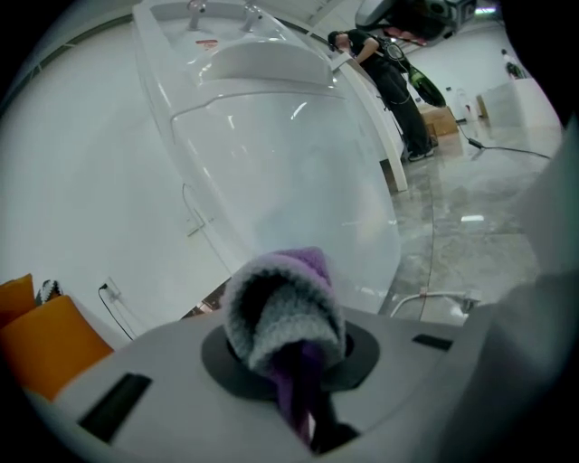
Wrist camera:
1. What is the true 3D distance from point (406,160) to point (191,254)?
183.8 cm
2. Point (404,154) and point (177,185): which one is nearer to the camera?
Point (177,185)
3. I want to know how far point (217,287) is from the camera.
52.3 cm
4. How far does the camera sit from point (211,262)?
51.5 cm
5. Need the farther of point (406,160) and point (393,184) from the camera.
Point (406,160)
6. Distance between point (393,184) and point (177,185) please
119.1 cm
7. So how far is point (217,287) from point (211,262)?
11.1 cm
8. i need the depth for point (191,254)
47.4 cm
